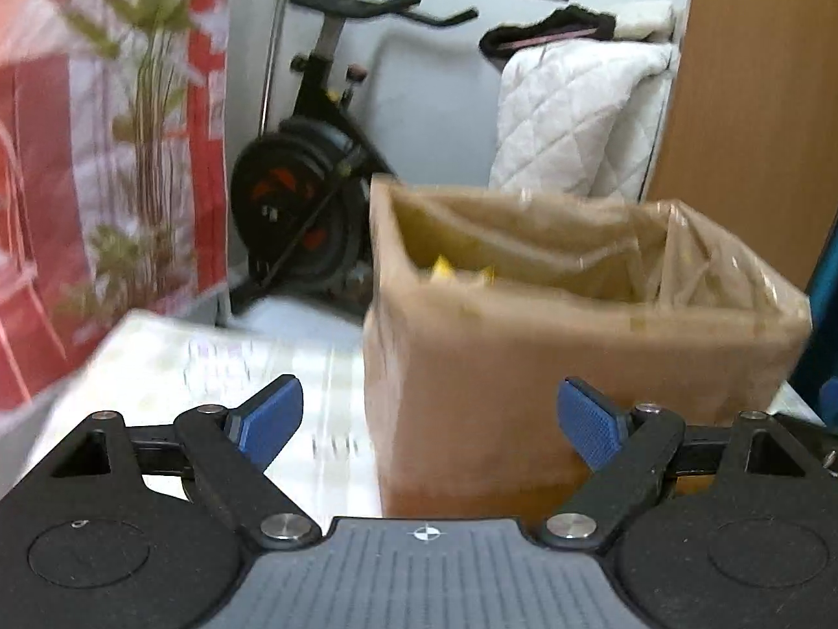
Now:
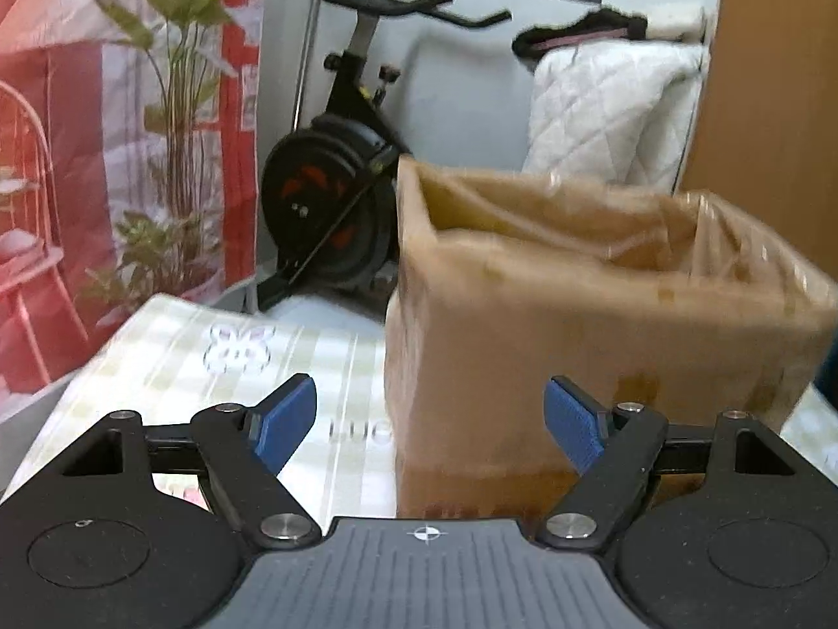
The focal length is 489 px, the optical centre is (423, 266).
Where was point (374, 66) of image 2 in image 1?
[340, 67]
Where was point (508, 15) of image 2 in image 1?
[475, 14]
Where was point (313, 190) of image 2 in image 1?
[282, 193]
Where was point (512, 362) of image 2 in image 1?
[489, 391]
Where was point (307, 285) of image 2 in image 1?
[279, 287]
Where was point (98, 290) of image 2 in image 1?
[73, 305]
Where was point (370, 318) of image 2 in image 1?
[344, 320]
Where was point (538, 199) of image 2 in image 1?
[510, 215]
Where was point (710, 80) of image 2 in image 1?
[680, 77]
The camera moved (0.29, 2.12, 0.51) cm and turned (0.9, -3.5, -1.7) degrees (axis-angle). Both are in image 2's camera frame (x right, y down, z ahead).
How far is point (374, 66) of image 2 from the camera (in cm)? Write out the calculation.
Same point in image 1: (340, 67)
Lens distortion: too large to triangulate
Depth ≈ 121.1 cm
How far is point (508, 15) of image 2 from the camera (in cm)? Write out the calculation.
Same point in image 1: (475, 14)
Lens distortion: too large to triangulate
Depth ≈ 115.6 cm
